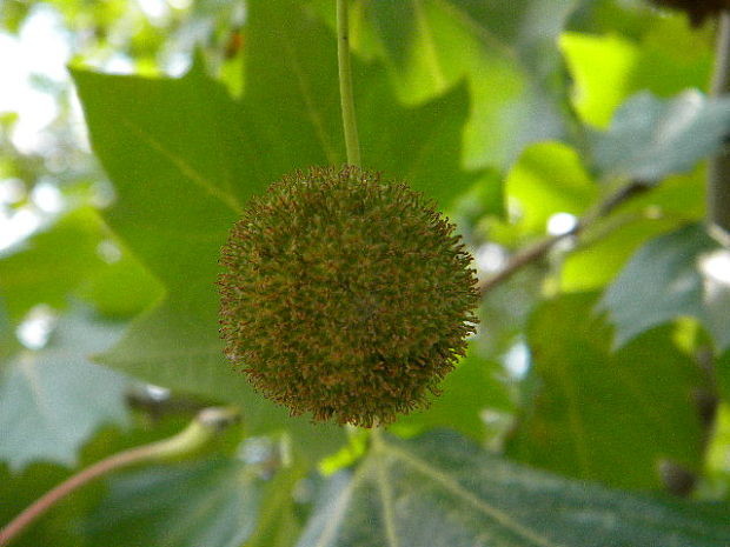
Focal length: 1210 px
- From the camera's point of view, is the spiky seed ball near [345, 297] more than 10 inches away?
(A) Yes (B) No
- B
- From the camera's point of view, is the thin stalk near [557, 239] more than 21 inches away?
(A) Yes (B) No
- B
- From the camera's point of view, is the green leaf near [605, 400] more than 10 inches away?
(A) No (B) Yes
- A
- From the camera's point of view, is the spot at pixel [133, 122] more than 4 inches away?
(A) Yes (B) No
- A
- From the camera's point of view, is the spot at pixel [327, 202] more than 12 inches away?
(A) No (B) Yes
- A
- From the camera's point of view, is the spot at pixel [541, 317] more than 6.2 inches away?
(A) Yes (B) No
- A
